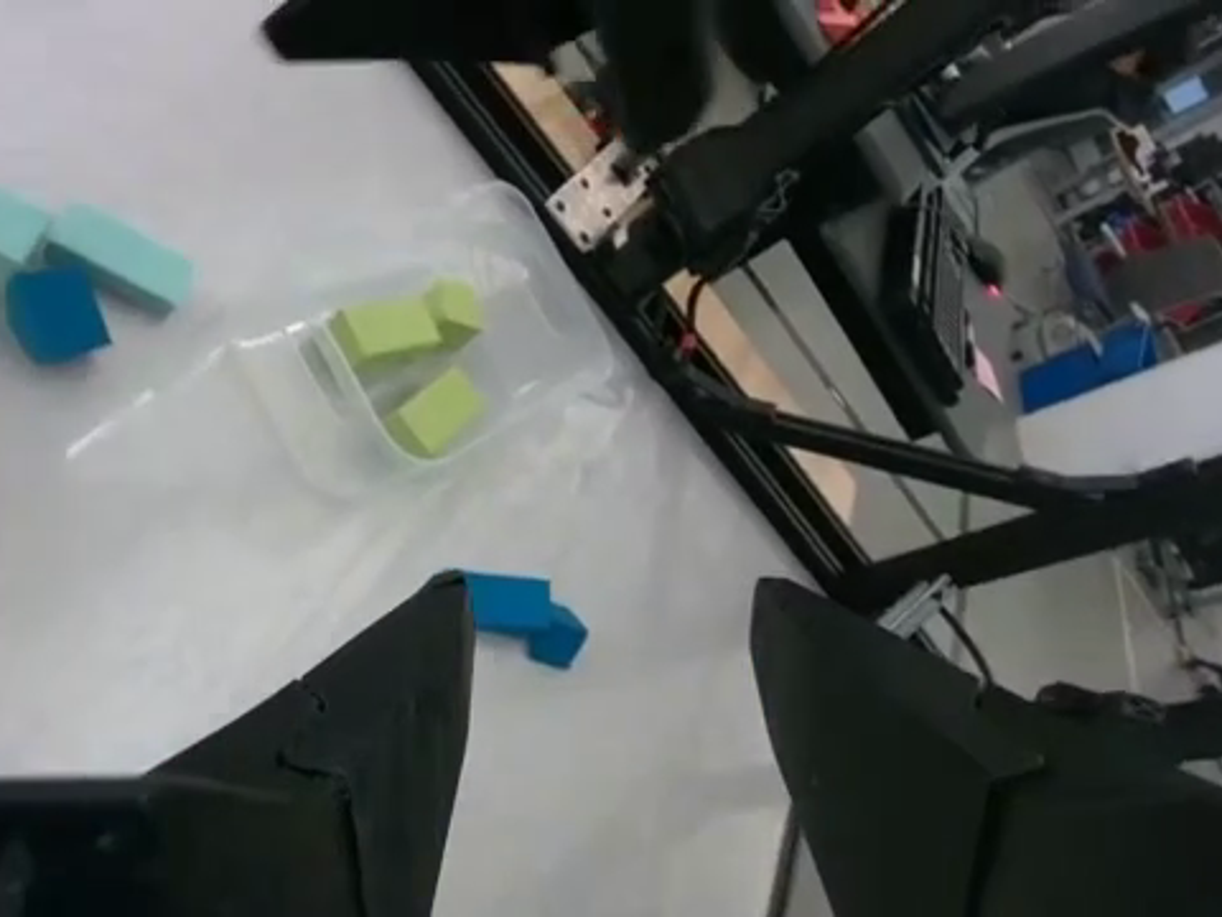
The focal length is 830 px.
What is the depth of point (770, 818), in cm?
58.0
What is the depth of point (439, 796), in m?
0.09
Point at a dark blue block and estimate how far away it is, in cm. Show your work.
Pixel: (57, 319)
Opposite edges: (39, 272), (69, 361)
Size in pixels = √((69 − 39)² + (361 − 272)²) = 94 px
True size ≈ 3.9 cm
Depth = focal length × true size ÷ size in pixels = 830 × 3.9 ÷ 94 = 34.4 cm
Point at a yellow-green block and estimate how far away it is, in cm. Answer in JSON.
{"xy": [428, 421], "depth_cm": 45.2}
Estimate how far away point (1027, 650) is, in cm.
311.9
